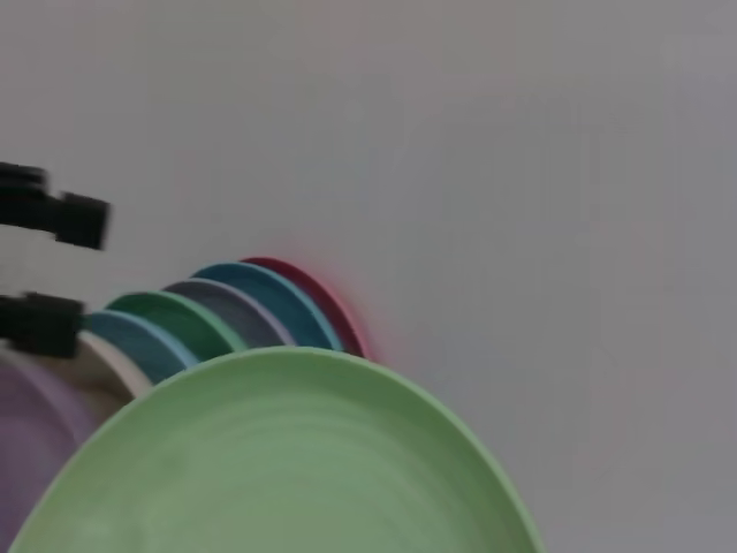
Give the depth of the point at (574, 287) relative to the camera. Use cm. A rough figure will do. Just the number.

42

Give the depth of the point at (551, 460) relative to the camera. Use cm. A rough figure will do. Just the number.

46

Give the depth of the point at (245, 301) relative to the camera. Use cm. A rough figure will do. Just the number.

45

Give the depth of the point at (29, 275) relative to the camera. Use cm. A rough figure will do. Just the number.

68

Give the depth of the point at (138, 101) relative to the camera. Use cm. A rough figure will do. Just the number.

56

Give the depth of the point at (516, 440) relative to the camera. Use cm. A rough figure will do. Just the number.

46

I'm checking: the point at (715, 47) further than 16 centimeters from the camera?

yes

